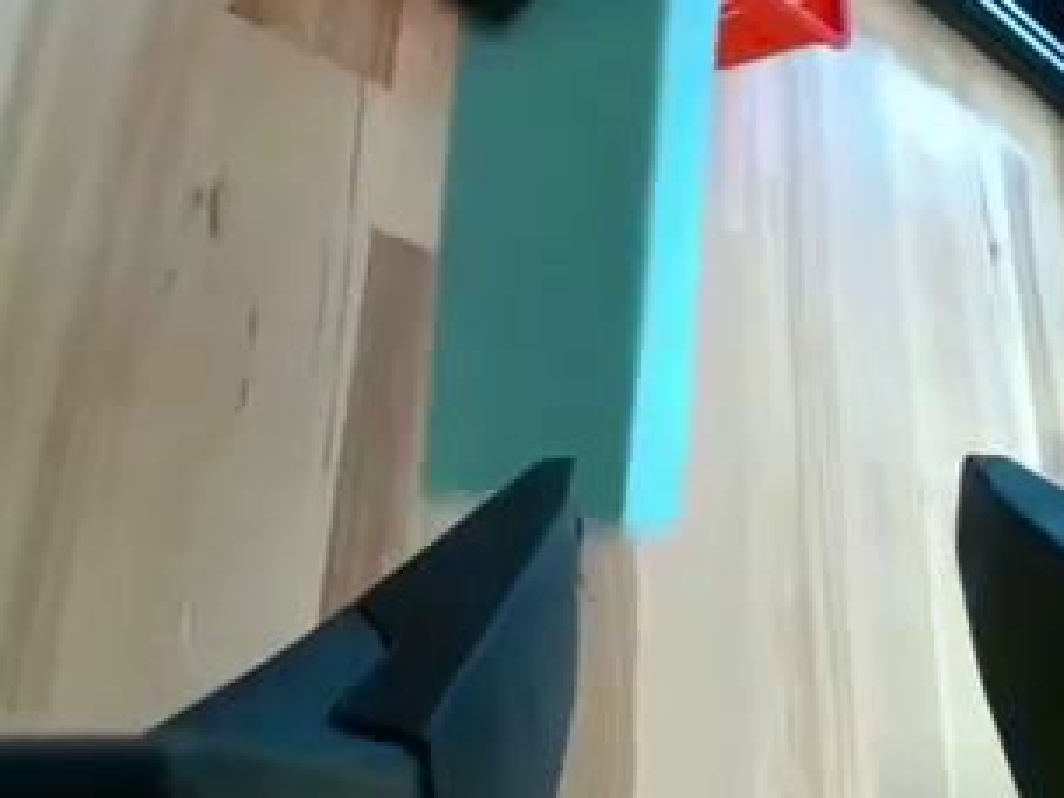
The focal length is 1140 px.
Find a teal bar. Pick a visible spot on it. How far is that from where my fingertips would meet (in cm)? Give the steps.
Where the fingertips would meet: at (788, 506), depth ≈ 10.9 cm
Teal bar: at (589, 85), depth ≈ 12.8 cm
Ahead = object depth − fingertip depth = 12.8 − 10.9 = 1.9 cm
Right of the fingertips ≈ -2.1 cm
Down from the fingertips ≈ -4.4 cm
Distance = √(ahead² + right² + down²) = √(1.9² + (-2.1)² + (-4.4)²) = 5.2 cm
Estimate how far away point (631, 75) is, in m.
0.126
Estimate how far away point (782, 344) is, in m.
0.373
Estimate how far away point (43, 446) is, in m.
0.205
